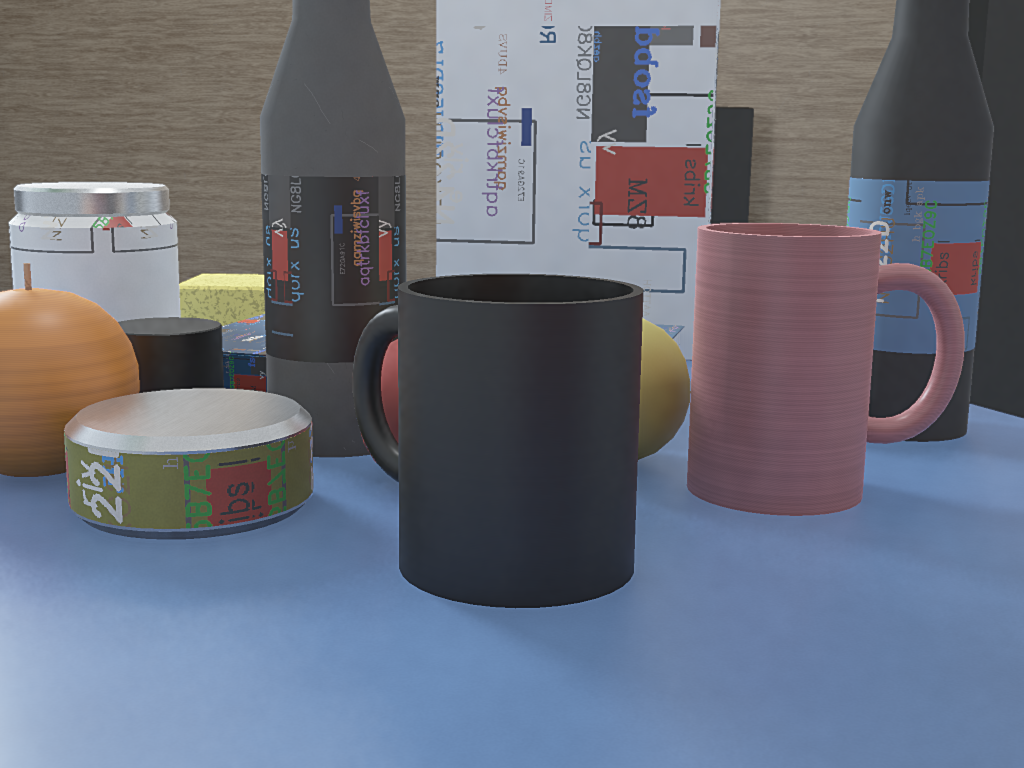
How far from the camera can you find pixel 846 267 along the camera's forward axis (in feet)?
1.41

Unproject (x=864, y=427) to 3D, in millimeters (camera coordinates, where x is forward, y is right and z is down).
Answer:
(455, 129, 16)

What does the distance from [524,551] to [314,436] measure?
0.18 meters

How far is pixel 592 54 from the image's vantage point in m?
0.72

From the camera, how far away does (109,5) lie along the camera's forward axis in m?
3.60

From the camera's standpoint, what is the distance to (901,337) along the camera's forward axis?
0.55 metres

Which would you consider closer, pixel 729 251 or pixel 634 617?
pixel 634 617

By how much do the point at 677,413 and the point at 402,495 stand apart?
6.16 inches

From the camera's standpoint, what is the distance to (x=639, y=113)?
2.365ft

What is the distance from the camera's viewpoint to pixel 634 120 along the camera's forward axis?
2.369 feet

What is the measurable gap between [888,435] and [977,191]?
0.14 m

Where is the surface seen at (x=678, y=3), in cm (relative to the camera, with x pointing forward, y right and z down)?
(70.5, 9.5, -21.6)

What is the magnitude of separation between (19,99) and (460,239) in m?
3.40

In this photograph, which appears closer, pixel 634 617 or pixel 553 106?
pixel 634 617

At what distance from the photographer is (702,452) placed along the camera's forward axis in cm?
46.0

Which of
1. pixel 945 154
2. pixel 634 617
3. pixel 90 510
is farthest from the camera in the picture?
pixel 945 154

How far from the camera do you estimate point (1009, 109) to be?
6.929 ft

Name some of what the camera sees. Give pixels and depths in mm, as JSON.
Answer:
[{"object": "mug", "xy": [799, 364], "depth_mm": 433}]
